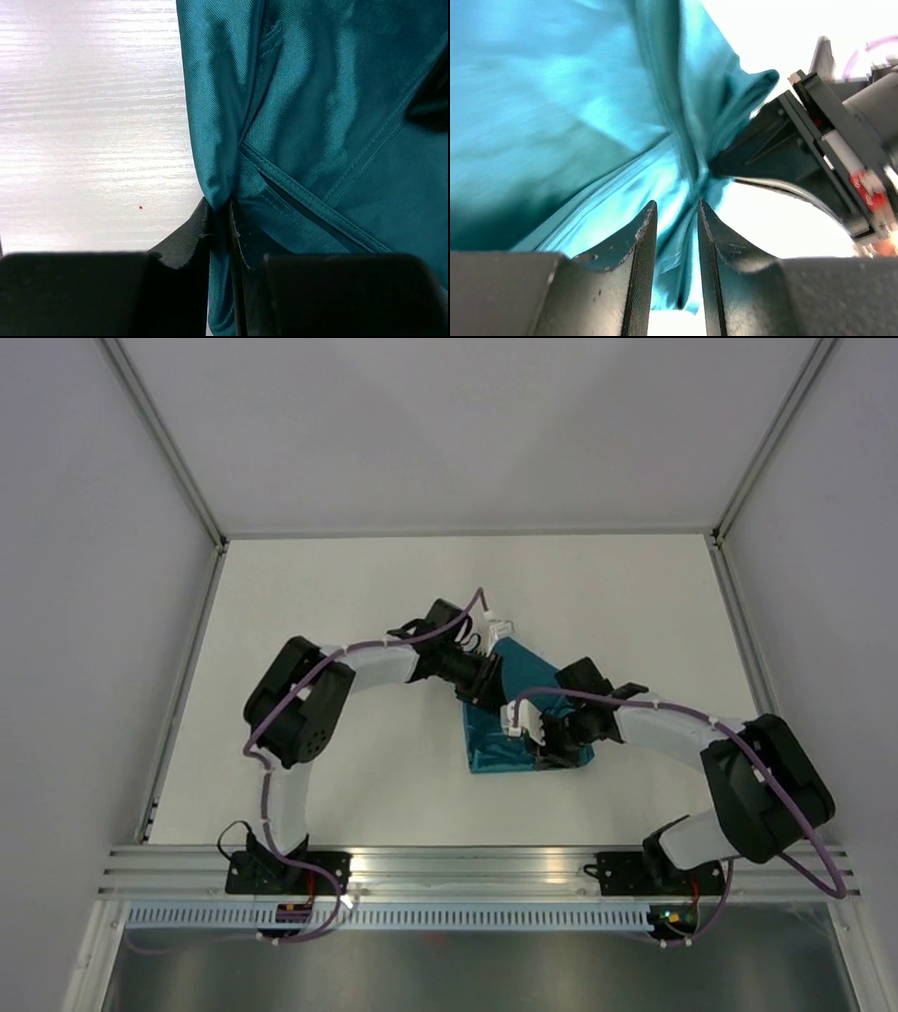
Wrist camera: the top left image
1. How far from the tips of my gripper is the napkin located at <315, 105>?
roughly 7.3 cm
